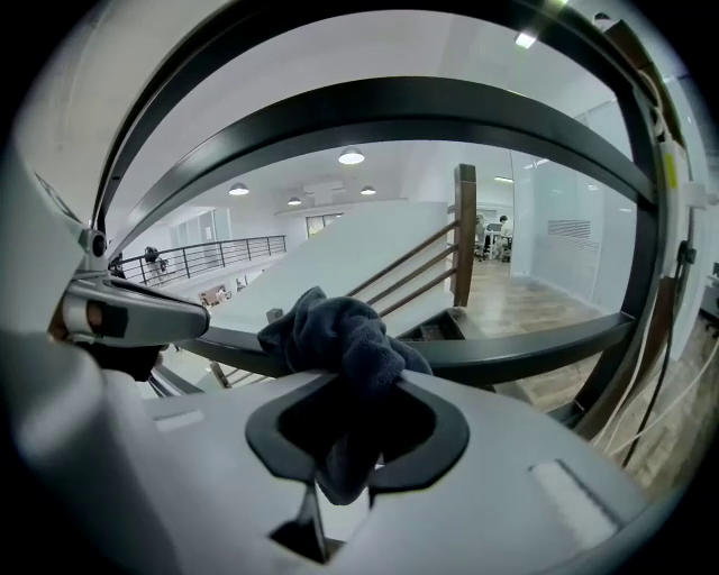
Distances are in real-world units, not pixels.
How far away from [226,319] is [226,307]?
22.4cm

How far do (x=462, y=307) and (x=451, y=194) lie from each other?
5.335 feet

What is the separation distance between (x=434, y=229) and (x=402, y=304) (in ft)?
2.437

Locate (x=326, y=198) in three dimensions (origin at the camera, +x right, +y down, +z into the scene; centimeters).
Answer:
(-127.9, -305.6, 551.1)

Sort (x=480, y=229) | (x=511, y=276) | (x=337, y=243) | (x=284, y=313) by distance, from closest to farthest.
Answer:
(x=337, y=243) < (x=284, y=313) < (x=511, y=276) < (x=480, y=229)

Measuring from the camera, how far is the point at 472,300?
5.178ft

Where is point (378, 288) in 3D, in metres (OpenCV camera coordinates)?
(0.142, 0.024, 1.596)

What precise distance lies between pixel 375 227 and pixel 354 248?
0.274m

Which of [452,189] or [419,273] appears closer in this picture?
[419,273]

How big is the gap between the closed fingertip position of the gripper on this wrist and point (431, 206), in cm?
156.8

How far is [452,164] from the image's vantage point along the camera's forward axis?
6.349 ft

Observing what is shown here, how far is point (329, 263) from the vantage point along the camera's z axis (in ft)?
5.339

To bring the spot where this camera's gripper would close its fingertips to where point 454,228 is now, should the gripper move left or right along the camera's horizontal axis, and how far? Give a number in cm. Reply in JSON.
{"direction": "right", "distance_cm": 78.7}

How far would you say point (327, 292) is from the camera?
170.9 centimetres

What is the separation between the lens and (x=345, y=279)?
1.640 meters

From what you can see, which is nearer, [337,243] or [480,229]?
[337,243]

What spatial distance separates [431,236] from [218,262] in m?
6.168

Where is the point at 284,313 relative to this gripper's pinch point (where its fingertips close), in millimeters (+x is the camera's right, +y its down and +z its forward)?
(-909, 280, 1774)

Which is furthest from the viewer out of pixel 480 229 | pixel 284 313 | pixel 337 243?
pixel 480 229

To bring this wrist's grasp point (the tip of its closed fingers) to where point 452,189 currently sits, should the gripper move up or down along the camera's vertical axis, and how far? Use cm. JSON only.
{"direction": "up", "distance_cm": 139.7}

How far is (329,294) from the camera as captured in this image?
1.712 m

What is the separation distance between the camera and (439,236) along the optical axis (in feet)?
4.454

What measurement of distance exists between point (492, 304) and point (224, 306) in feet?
11.012

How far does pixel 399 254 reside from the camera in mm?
1490

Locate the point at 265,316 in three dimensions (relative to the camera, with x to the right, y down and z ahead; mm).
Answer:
(-1218, 384, 1950)

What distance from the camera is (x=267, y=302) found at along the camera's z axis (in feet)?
6.192

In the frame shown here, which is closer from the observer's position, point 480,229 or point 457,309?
point 457,309
